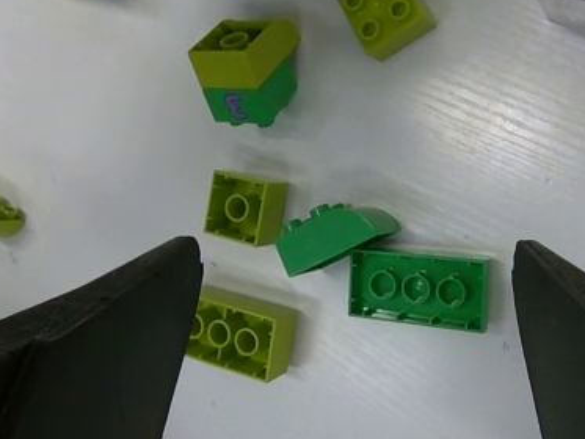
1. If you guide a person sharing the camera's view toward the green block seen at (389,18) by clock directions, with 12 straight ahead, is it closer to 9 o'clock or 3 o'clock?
3 o'clock
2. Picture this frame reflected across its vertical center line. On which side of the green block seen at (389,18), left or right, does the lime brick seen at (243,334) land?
right
